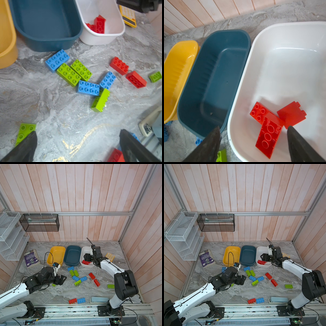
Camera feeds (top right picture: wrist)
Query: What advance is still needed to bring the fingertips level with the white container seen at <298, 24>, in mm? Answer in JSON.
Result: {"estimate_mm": 135}
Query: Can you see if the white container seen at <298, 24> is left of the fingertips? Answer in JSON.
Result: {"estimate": false}
